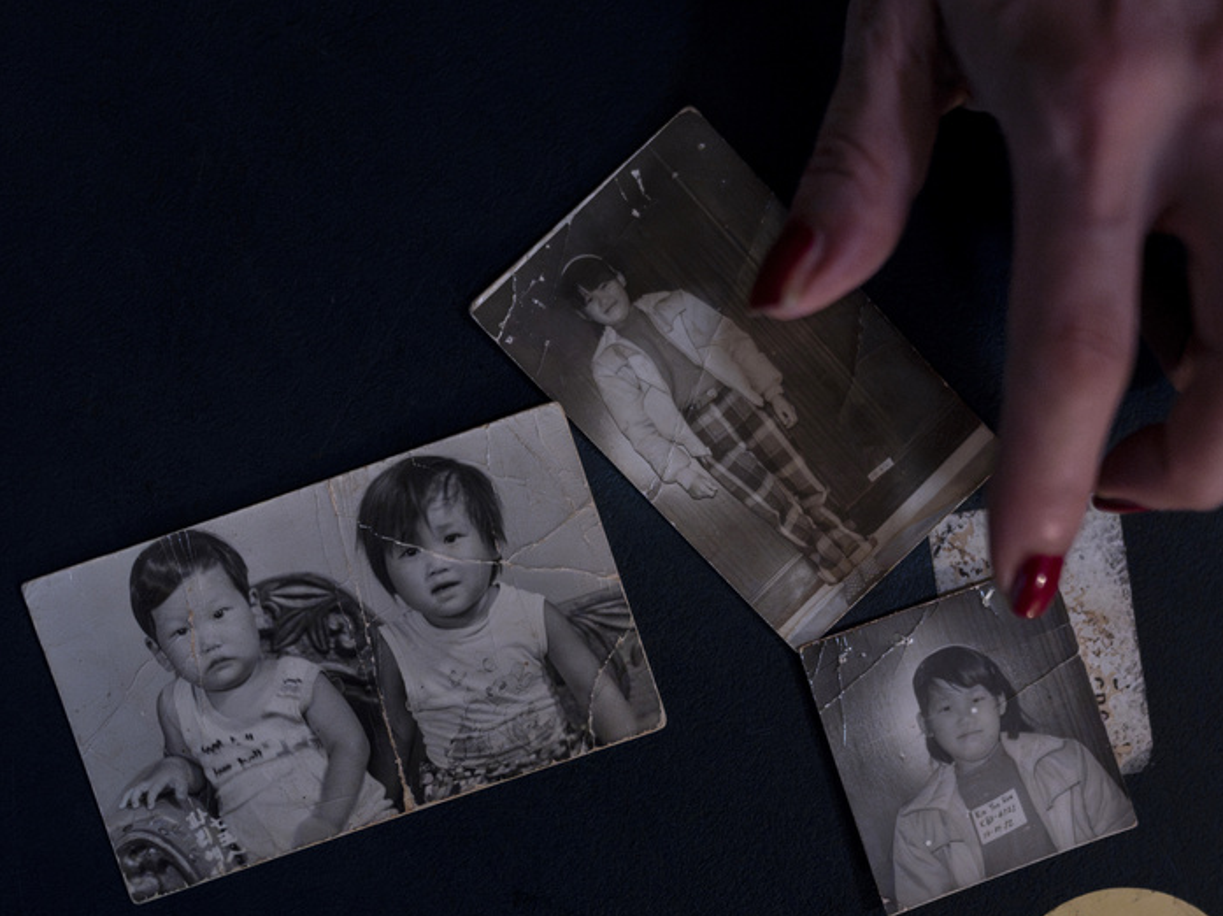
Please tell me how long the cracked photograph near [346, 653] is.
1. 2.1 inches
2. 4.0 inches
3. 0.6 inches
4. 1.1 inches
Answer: 2. 4.0 inches
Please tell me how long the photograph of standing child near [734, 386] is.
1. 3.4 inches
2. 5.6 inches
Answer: 1. 3.4 inches
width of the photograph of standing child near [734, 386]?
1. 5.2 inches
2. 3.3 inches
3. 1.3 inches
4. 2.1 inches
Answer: 4. 2.1 inches
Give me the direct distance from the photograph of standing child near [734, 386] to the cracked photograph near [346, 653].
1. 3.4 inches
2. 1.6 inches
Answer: 1. 3.4 inches
